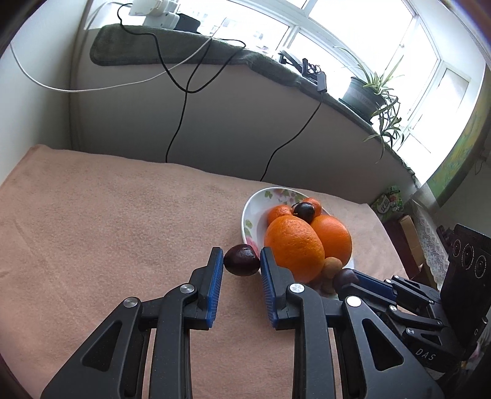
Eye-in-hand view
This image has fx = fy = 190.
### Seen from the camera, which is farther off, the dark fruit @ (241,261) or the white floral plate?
white floral plate

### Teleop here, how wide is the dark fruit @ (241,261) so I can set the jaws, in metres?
0.022

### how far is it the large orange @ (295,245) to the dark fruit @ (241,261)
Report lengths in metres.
0.063

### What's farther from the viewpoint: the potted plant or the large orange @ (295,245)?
potted plant

